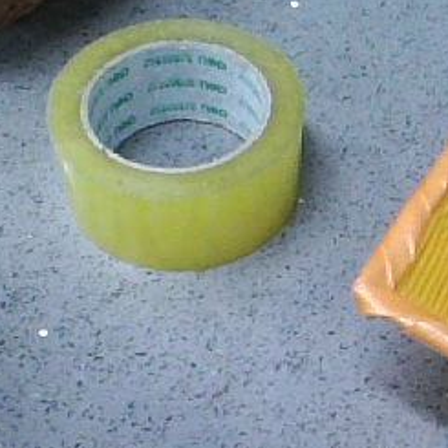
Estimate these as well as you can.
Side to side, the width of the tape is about 0.10m.
